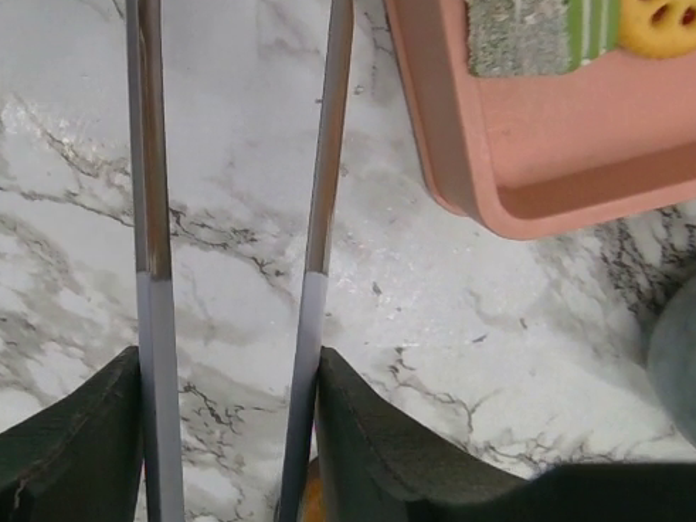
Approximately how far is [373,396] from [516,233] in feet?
0.38

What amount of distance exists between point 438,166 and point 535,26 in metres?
0.07

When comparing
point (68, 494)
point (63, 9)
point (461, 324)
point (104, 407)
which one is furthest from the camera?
point (461, 324)

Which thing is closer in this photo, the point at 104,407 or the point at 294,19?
the point at 104,407

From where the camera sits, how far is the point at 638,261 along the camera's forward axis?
27.6cm

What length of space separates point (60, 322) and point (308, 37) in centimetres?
14.3

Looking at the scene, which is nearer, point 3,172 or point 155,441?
point 155,441

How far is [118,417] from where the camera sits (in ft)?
0.34

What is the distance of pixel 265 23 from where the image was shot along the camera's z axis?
20.1 cm

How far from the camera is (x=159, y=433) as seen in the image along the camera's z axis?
12.4 centimetres

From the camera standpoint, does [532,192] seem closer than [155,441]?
No

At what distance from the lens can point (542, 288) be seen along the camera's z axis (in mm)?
272

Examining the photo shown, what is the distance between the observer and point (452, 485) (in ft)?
0.23

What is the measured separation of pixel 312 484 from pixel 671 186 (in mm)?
185

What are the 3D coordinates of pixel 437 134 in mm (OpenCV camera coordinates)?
(29, -42, 212)

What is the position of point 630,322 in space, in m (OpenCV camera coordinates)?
(0.123, 0.028, 0.290)

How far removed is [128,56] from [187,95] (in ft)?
0.08

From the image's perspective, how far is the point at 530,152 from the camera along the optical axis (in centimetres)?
22.2

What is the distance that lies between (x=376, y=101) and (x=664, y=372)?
0.525 ft

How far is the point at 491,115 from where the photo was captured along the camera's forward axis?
0.693ft

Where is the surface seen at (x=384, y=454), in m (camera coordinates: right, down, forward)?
(0.005, 0.026, 0.083)

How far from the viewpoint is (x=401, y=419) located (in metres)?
0.10

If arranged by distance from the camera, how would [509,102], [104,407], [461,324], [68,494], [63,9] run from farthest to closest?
[461,324] > [509,102] > [63,9] > [104,407] > [68,494]
